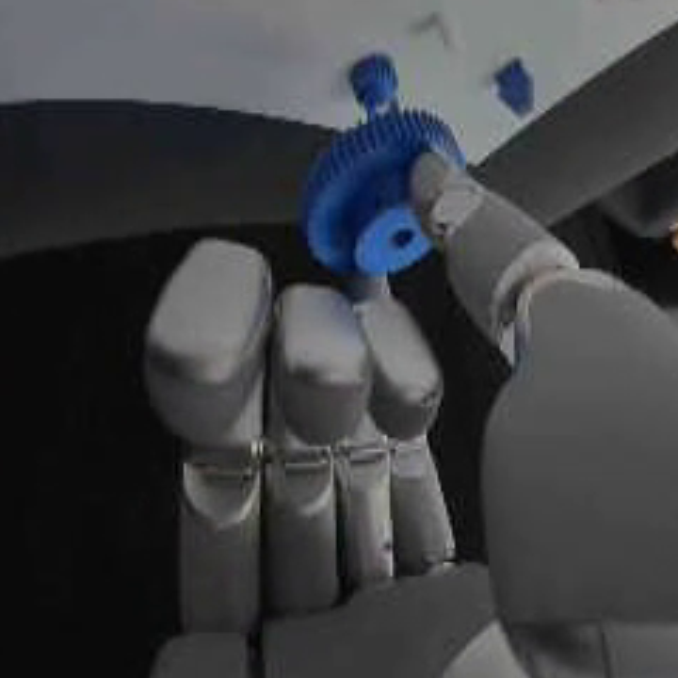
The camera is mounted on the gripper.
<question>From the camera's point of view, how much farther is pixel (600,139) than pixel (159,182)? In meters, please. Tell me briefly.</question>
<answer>0.125 m behind.</answer>
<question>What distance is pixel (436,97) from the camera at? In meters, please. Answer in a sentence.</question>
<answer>I'd say 0.200 m.</answer>
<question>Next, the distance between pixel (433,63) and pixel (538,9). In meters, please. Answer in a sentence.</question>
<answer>They're about 0.058 m apart.</answer>
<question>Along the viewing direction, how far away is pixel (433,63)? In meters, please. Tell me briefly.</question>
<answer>Close to 0.173 m.</answer>
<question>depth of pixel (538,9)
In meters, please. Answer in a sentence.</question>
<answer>It's roughly 0.144 m from the lens.</answer>
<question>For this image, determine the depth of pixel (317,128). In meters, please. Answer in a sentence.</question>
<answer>The camera is 0.204 m from pixel (317,128).</answer>
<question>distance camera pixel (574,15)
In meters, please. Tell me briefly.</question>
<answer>Depth: 0.149 m.</answer>
